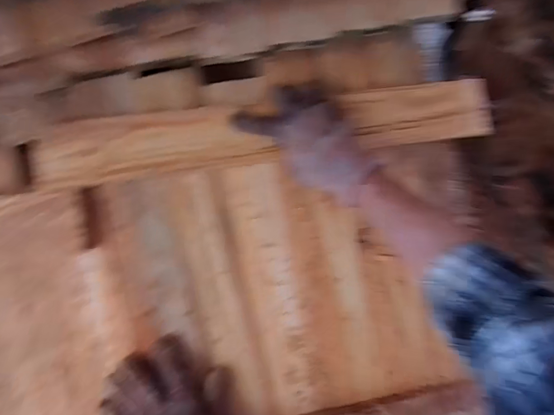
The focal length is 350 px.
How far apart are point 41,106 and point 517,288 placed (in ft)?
1.638

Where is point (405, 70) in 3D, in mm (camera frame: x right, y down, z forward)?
(177, -187, 463)

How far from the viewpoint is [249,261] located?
1.436 feet

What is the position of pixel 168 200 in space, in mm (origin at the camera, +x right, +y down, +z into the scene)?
(-127, -9, 424)

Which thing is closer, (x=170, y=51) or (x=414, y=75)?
(x=170, y=51)

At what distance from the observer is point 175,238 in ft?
1.410

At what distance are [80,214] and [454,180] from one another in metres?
0.857

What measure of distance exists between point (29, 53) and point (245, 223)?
0.270m

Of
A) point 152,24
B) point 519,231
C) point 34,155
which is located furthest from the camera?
point 519,231

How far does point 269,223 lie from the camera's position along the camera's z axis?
17.17 inches

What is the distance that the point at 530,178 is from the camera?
67.4 cm

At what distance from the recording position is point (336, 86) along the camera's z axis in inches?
17.85

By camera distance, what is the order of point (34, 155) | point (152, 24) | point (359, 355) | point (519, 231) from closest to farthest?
point (152, 24), point (34, 155), point (359, 355), point (519, 231)

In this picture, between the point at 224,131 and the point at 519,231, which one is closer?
the point at 224,131

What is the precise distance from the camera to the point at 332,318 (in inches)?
17.45

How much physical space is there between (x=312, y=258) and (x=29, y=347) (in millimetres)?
337

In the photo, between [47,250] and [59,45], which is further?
[47,250]

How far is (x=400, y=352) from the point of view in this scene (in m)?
0.462

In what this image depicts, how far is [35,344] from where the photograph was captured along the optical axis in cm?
41.8

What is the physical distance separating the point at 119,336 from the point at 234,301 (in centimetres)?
13.5

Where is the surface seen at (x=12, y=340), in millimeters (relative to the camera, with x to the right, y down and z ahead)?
(-296, 149, 419)

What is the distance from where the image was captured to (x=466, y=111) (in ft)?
1.439

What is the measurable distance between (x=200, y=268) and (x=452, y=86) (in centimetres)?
39.1
